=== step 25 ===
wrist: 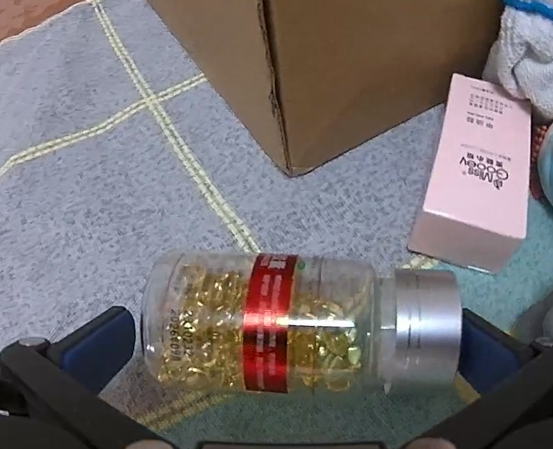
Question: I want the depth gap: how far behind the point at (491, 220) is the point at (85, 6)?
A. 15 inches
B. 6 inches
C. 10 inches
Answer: B

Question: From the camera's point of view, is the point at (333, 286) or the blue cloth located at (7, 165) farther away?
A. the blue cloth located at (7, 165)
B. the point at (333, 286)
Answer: A

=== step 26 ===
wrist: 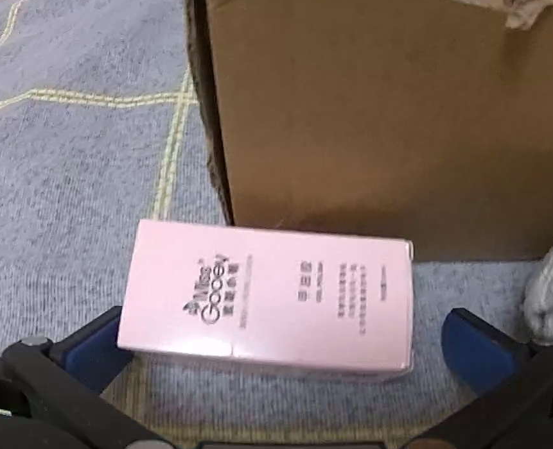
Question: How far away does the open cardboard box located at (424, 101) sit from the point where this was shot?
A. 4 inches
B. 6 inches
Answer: A

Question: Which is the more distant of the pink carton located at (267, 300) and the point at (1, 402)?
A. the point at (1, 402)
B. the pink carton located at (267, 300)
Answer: B

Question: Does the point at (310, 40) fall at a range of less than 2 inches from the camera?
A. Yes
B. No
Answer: B

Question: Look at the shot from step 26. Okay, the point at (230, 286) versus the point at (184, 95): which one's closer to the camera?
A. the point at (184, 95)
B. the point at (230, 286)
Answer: B

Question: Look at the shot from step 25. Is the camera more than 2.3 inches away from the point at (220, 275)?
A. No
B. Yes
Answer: B

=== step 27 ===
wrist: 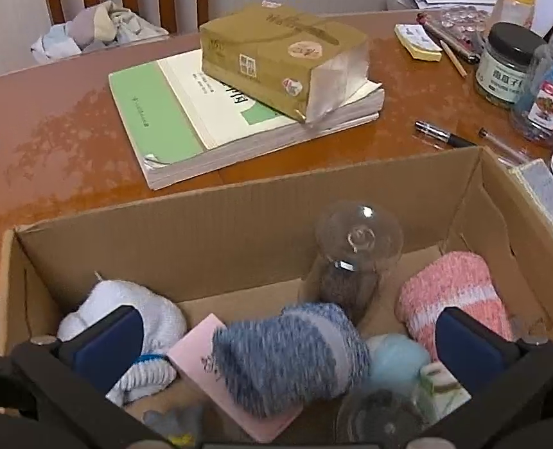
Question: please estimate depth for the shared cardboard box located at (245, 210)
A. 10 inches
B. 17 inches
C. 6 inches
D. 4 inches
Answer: A

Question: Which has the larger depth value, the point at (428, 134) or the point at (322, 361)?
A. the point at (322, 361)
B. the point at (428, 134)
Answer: B

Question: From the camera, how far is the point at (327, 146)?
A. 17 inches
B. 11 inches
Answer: A

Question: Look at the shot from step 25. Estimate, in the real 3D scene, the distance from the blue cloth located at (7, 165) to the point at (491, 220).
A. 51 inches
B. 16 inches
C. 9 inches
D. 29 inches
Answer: C

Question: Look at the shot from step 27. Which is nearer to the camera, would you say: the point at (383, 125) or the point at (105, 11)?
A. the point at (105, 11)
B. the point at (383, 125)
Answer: B

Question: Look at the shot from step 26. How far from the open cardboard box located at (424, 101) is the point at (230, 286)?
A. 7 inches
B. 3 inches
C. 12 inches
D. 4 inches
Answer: B

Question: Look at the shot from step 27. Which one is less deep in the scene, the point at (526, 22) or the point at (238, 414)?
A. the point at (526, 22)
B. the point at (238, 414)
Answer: B

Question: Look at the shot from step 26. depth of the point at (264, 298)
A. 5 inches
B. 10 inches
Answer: A

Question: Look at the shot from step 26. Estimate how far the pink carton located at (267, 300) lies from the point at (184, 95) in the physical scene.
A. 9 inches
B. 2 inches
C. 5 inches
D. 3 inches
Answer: C

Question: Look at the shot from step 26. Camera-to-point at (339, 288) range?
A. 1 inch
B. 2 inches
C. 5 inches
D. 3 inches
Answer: C

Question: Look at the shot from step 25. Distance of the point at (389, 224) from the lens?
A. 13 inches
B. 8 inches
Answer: B

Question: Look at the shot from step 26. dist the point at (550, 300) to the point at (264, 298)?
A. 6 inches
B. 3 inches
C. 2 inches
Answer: B

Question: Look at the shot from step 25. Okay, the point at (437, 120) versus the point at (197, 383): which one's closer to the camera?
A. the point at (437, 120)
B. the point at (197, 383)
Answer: B

